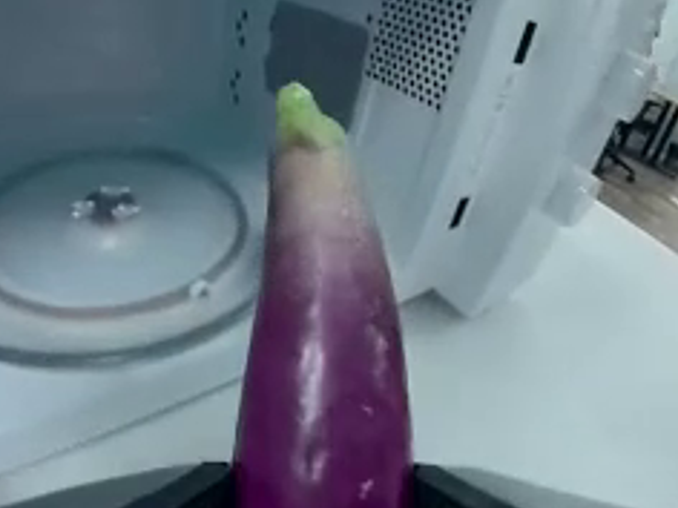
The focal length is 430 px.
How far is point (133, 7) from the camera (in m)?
0.306
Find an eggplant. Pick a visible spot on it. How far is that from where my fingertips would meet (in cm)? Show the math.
Where the fingertips would meet: at (348, 460), depth ≈ 11.0 cm
Eggplant: at (326, 411), depth ≈ 9.2 cm
Forward = object depth − fingertip depth = 9.2 − 11.0 = -1.8 cm
Right of the fingertips ≈ -0.6 cm
Down from the fingertips ≈ -2.0 cm
Distance = √(forward² + right² + down²) = √((-1.8)² + (-0.6)² + (-2.0)²) = 2.8 cm
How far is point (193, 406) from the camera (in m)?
0.211
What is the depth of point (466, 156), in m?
0.224
